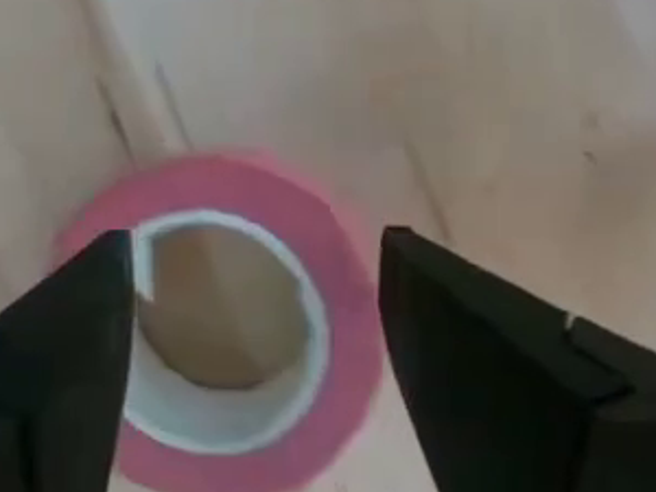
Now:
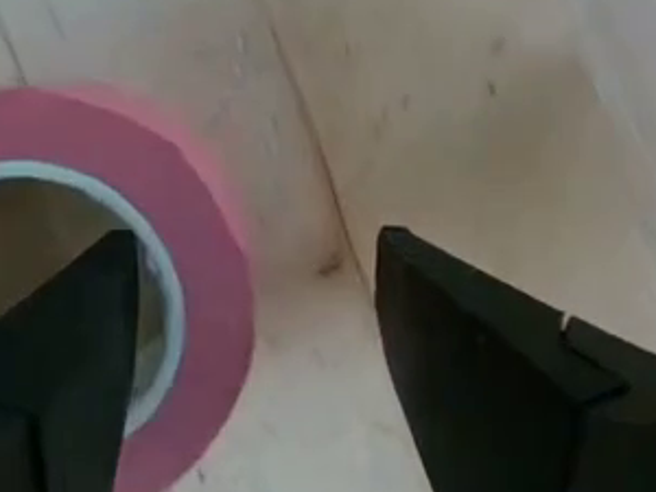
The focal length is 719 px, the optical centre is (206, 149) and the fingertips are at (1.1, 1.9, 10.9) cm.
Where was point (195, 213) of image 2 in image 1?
[341, 254]
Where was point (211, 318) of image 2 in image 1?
[349, 340]
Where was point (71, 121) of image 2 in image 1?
[232, 179]
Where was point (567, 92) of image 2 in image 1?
out of view
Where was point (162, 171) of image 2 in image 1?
[307, 217]
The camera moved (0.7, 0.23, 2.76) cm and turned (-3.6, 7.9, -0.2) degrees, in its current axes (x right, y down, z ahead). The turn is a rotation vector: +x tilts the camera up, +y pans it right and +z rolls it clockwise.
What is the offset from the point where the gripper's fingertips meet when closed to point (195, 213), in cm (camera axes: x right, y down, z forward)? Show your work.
Same point in image 1: (341, 254)
Lens distortion: small
Corrected for the turn = (341, 254) rotated by (3.6, -7.9, 0.2) degrees = (239, 207)
Disparity in x = 239 - 195 = 44 px
Pixels from centre = 239 - 206 = 33 px
Depth = (focal length * move right - pixels from centre * move ahead) / disparity = (719 * 0.7 - 33 * 2.76) / 44 = (503.3 - 91.08) / 44 = 412.22 / 44 = 9.4 cm
Right of the camera = (x - centre x) * depth / focal length = (195 - 206) * 9.4 / 719 = -0.1 cm
Down from the camera = (y - centre y) * depth / focal length = (213 - 149) * 9.4 / 719 = 0.8 cm
From the fingertips = (right, down, depth) - fingertips = (-0.1, 0.8, 9.4) - (1.1, 1.9, 10.9) = (-1.2, -1.1, -1.5) cm
Is that point where the fingertips would close? maybe
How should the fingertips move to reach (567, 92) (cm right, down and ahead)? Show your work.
Same point in image 1: out of view, so can't triangulate
Estimated depth ≈ 11.1 cm
Right of the camera = (x - centre x) * depth / focal length = (567 - 206) * 11.1 / 719 = 5.6 cm
Down from the camera = (y - centre y) * depth / focal length = (92 - 149) * 11.1 / 719 = -0.9 cm
From the fingertips = (right, down, depth) - fingertips = (5.6, -0.9, 11.1) - (1.1, 1.9, 10.9) = (4.5, -2.8, 0.2) cm
Is that point where the fingertips would close? no
